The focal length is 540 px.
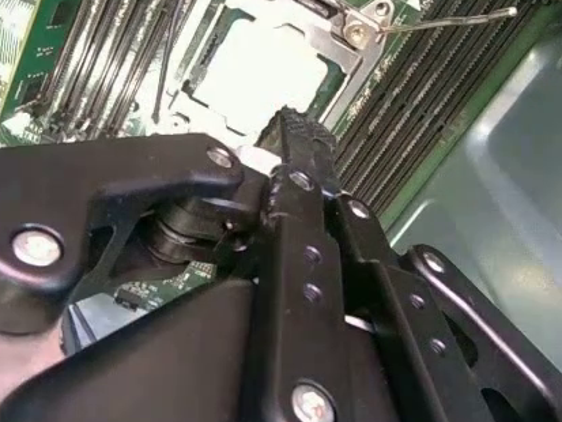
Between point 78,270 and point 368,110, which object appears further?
point 368,110

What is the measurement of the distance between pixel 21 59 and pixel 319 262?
145 mm

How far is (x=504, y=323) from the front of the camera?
0.113m

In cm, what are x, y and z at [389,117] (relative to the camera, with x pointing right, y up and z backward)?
(4.6, 4.0, -23.1)

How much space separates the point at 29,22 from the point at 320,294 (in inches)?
5.89

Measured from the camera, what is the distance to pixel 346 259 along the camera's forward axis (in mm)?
112

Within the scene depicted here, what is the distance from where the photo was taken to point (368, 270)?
10.4 centimetres

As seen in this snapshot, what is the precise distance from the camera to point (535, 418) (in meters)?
0.096

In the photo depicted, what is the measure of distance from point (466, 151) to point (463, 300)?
139 mm

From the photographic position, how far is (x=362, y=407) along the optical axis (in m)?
0.077

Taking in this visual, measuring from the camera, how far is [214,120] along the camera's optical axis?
225mm

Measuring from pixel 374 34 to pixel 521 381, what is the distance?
0.151 meters

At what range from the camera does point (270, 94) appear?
0.219 meters

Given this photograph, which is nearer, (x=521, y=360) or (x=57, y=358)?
(x=57, y=358)

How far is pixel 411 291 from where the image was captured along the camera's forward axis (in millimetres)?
98

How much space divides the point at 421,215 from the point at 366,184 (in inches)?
1.12

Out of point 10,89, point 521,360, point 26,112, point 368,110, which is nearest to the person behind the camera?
point 521,360

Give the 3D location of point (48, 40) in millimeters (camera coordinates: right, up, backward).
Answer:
(-86, 63, -192)

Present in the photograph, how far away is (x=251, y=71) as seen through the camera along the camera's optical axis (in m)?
0.213

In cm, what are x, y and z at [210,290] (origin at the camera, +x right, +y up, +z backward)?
(-1.1, -1.2, -8.3)

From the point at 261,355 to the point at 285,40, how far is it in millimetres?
163

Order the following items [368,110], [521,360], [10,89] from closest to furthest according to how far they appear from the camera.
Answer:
[521,360], [10,89], [368,110]
